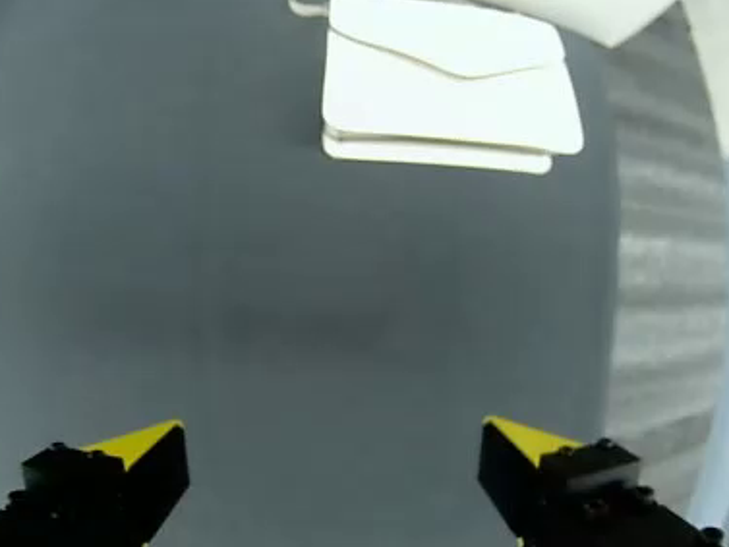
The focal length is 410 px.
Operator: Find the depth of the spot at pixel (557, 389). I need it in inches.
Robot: approx. 13.2 inches
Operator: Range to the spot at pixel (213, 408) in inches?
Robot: approx. 12.3 inches
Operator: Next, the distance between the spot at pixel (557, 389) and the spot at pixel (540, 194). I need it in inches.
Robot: approx. 6.9 inches
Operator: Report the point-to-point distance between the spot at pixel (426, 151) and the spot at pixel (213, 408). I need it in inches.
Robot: approx. 10.7 inches
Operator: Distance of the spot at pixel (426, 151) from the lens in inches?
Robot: approx. 12.3 inches
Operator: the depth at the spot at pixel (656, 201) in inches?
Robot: approx. 13.7 inches
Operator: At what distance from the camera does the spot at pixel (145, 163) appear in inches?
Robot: approx. 12.1 inches
